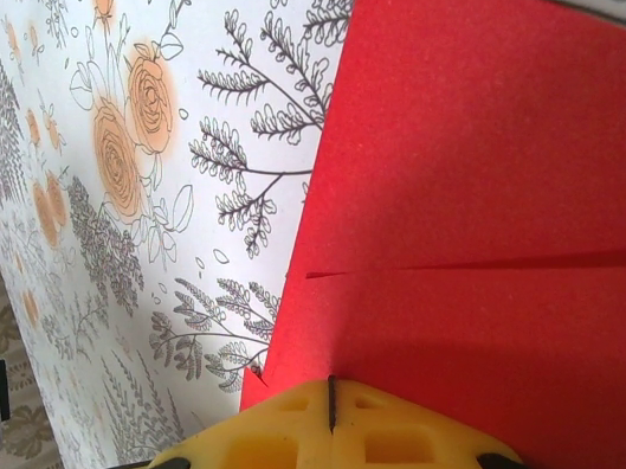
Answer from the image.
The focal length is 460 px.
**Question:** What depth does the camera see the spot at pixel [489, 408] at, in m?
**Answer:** Approximately 0.065 m.

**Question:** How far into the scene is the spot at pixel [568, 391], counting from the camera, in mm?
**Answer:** I'd say 55 mm.

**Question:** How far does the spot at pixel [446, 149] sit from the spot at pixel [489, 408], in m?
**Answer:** 0.037 m or so.

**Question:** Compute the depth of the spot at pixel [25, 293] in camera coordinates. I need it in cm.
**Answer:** Roughly 43.7 cm.

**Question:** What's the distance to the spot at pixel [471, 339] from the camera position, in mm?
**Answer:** 64 mm.

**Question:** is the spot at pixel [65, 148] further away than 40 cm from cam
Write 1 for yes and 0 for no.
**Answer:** 0

